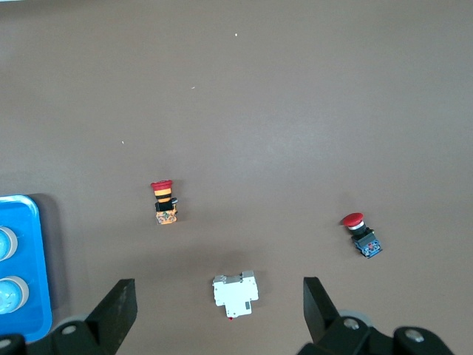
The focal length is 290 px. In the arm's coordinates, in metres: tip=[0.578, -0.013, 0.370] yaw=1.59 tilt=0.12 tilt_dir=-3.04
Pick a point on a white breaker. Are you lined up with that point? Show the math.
White breaker: pixel (235, 292)
Spot straight below the gripper: (232, 210)
Error right in the image ≈ 0.002 m
Error up in the image ≈ -0.141 m
Image right, in the arm's axes = (cos(yaw), sin(yaw)) = (cos(1.59), sin(1.59)) = (-0.019, 1.000)
Image up, in the arm's axes = (-sin(yaw), cos(yaw)) = (-1.000, -0.019)
Move = error right × image right + error up × image up = 0.002 × (-0.019, 1.000) + (-0.141) × (-1.000, -0.019) = (0.141, 0.005) m
New position = tip + move = (0.578, -0.013) + (0.141, 0.005) = (0.719, -0.008) m
Distance to move = √(0.141² + 0.005²) = 0.141 m
Lined up (within 0.02 m)? 0.141 ≥ 0.02, so no
